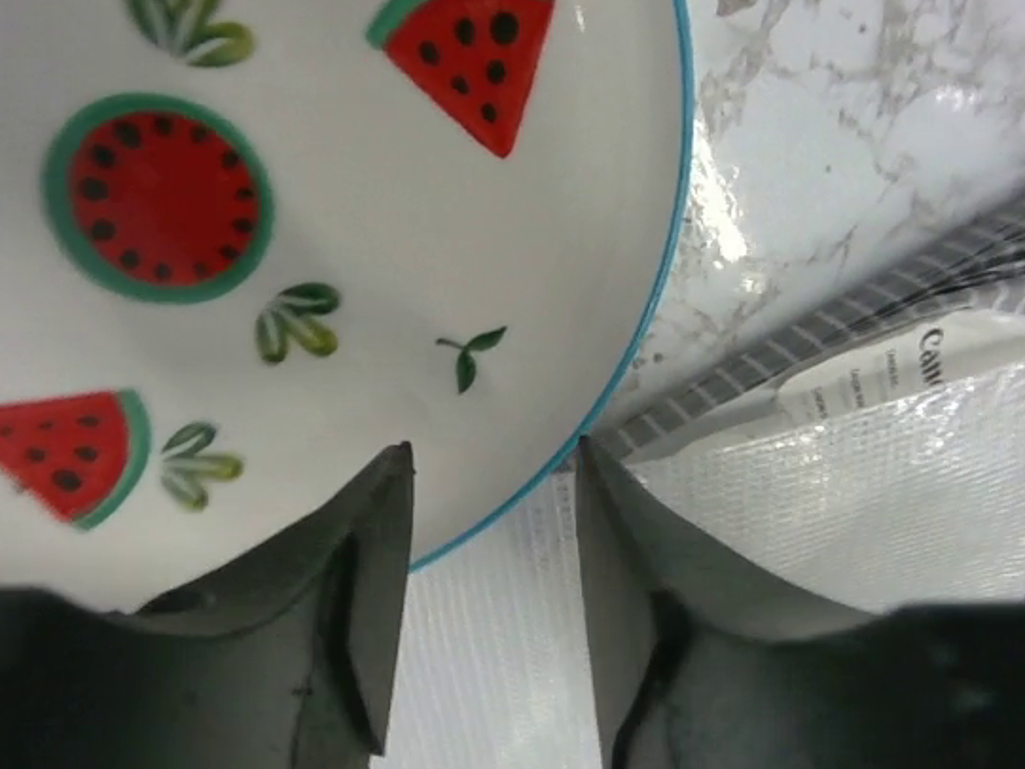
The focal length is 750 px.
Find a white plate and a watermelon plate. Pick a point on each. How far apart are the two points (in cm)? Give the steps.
White plate: pixel (31, 38), depth: about 13.2 cm
Watermelon plate: pixel (158, 199), depth: about 14.5 cm
Offset in the image plane: about 3.1 cm
Depth offset = 14.5 - 13.2 = 1.3 cm
Straight-line distance = sqrt(offset in the image plane^2 + depth offset^2) = sqrt(3.1^2 + 1.3^2) = 3.4 cm
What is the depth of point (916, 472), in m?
0.21
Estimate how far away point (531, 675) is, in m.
0.22
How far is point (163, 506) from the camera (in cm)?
17.5
